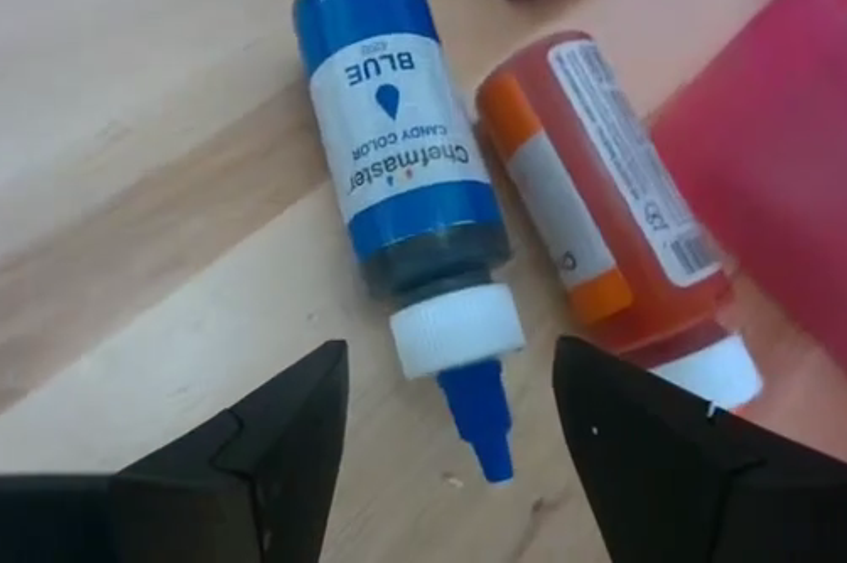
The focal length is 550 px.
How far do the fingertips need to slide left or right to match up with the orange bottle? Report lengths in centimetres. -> right by 3.6
